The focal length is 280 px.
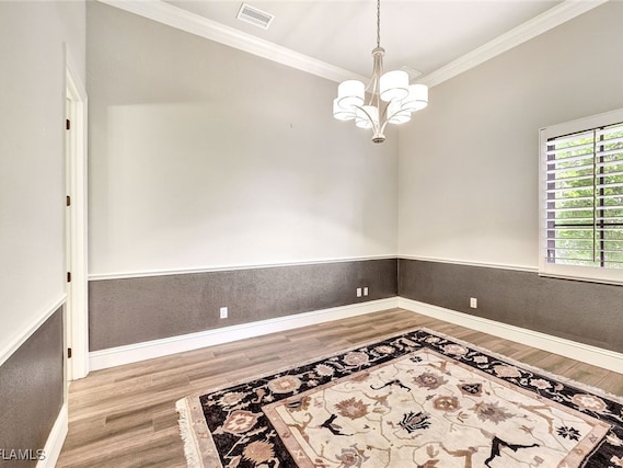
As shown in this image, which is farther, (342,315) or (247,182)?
(342,315)

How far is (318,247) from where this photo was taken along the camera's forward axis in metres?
3.96

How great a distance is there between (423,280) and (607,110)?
2789mm

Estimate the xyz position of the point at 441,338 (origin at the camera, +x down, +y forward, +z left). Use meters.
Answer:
(1.25, 3.34, -1.57)

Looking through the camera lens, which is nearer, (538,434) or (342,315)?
(538,434)

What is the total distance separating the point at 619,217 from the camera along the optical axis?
244cm

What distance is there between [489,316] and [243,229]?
10.8 ft

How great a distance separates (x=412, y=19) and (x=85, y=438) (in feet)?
14.9

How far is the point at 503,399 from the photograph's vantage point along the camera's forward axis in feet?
6.89

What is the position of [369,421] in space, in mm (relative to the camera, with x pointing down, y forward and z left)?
(1267, 1898, -396)

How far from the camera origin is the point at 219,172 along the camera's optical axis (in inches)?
127

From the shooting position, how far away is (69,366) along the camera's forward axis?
2.55 metres

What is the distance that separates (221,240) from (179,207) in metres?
0.57

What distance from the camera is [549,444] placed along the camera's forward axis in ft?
5.44

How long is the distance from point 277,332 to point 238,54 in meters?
3.41

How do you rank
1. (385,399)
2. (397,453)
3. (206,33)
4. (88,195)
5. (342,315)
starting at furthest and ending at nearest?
(342,315), (206,33), (88,195), (385,399), (397,453)

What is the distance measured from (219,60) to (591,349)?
195 inches

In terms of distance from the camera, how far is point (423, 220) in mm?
4335

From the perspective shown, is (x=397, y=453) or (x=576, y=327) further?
(x=576, y=327)

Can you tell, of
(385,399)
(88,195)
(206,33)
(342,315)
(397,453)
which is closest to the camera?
(397,453)

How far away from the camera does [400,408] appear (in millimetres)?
2034

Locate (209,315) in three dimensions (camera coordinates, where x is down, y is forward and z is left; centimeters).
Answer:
(92, 323, 115)

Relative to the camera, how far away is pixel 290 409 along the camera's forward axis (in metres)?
2.03
